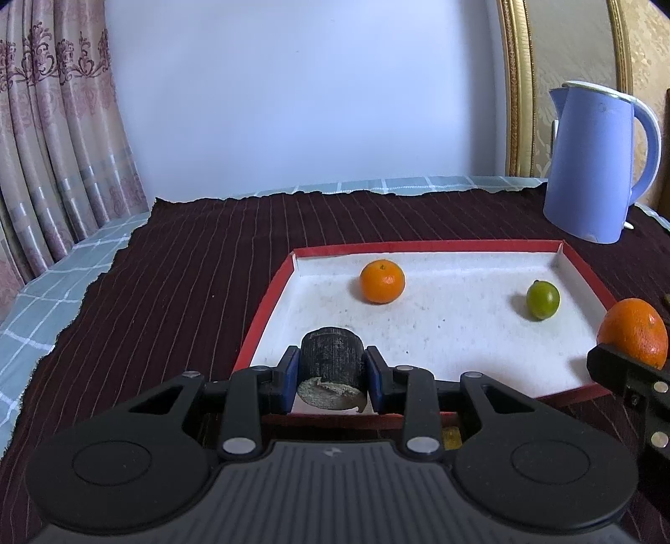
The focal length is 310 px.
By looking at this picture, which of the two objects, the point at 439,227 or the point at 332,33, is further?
the point at 332,33

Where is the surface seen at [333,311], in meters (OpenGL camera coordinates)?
(0.001, -0.030, -0.288)

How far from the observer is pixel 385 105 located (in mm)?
718

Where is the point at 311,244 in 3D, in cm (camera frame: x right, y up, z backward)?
(-2.6, 4.4, -40.3)

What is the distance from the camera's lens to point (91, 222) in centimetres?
75.6

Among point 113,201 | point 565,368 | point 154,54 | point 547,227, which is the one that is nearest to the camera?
point 565,368

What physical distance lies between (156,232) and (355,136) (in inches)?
21.91

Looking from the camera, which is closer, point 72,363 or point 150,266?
point 72,363

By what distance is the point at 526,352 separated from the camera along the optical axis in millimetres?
212

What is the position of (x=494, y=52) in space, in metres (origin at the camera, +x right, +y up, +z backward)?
(0.404, 0.563, -0.551)

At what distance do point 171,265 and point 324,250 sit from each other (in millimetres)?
242

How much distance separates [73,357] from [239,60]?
2.696 ft

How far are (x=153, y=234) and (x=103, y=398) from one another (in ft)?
1.24

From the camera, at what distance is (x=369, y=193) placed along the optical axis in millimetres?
521

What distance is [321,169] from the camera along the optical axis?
0.85 m

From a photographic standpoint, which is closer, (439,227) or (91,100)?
(439,227)

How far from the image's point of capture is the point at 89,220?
0.75 meters

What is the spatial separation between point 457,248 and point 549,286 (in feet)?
0.34

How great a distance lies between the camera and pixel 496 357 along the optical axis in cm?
21.6

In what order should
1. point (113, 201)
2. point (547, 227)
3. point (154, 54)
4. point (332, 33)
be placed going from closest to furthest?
point (547, 227), point (332, 33), point (154, 54), point (113, 201)

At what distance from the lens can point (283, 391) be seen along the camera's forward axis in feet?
0.33

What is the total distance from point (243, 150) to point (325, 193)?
1.490 feet

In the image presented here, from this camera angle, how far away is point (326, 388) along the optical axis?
0.397ft
